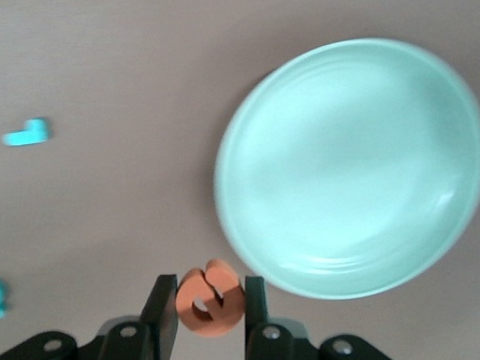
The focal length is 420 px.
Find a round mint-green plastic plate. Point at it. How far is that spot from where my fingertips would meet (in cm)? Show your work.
Where the fingertips would meet: at (212, 301), depth ≈ 16.4 cm
Round mint-green plastic plate: at (352, 161), depth ≈ 31.8 cm
Ahead = object depth − fingertip depth = 31.8 − 16.4 = 15.4 cm
Right of the fingertips ≈ 9.7 cm
Down from the fingertips ≈ -5.1 cm
Distance = √(ahead² + right² + down²) = √(15.4² + 9.7² + (-5.1)²) = 18.9 cm
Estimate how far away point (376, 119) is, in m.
0.310
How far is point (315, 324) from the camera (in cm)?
35.8
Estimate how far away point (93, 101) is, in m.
0.291
